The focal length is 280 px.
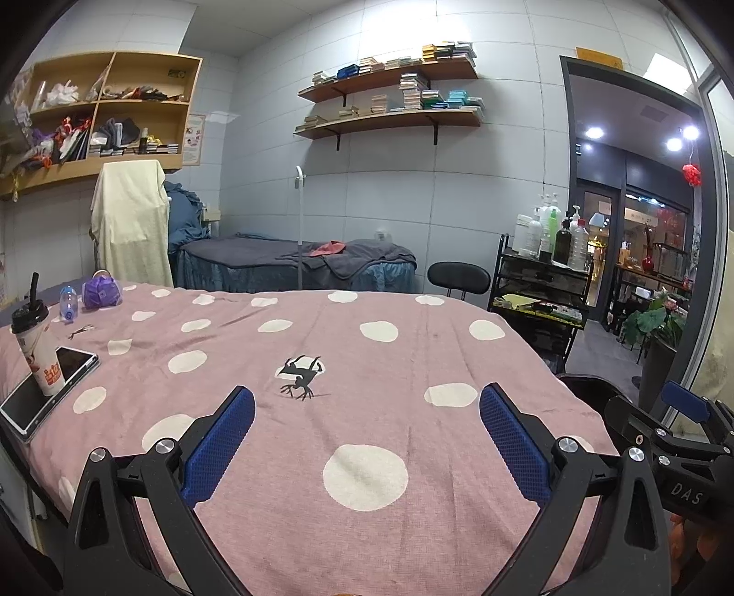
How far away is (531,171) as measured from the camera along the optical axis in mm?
1102

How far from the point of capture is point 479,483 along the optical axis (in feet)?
0.582

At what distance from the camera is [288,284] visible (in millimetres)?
1117

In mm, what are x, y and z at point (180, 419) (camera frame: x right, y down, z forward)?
(-208, 124, 243)

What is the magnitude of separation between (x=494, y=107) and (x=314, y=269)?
125.5 cm

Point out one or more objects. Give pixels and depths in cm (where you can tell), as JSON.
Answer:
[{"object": "cup", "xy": [39, 353]}, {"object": "bag", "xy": [102, 294]}, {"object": "chair", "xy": [459, 278], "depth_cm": 126.4}, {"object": "bed", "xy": [413, 367], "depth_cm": 41.9}, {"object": "tablet", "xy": [26, 405]}, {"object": "bottle", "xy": [68, 303]}]

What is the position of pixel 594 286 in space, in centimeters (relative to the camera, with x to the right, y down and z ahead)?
(348.7, -33.1, 330.7)

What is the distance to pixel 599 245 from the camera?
10.322 ft

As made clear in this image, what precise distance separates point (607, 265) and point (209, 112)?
561.0 cm

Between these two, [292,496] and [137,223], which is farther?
[137,223]

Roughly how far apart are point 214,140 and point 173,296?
2.630m

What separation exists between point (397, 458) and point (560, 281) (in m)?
0.863

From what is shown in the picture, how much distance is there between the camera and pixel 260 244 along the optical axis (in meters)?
1.690

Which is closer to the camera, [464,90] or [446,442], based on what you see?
[446,442]

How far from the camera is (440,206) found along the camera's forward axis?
142.0 centimetres

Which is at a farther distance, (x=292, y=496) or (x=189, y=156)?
(x=189, y=156)

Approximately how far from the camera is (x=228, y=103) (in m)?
2.260

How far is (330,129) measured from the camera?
5.064 ft
